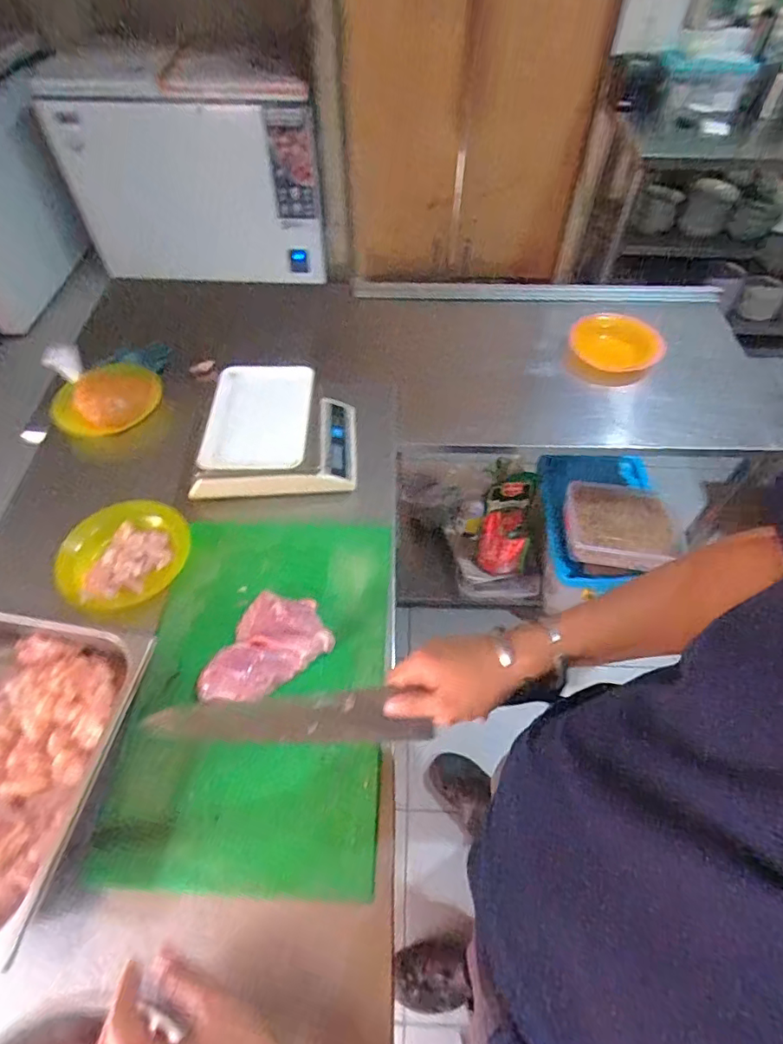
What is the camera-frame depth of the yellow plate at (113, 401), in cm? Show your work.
Opposite edges: (50, 418), (162, 385)
Real size across the line of sight ≈ 20.1 cm
Size in pixels = √((162 − 50)² + (418 − 385)²) = 117 px
Focal length ≈ 530 px
Depth = focal length × real size ÷ size in pixels = 530 × 20.1 ÷ 117 = 91.1 cm
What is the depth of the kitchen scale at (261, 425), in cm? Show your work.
Opposite edges: (196, 453), (356, 452)
Real size across the line of sight ≈ 25.5 cm
Size in pixels = √((356 − 196)² + (453 − 452)²) = 160 px
Depth = focal length × real size ÷ size in pixels = 530 × 25.5 ÷ 160 = 84.5 cm
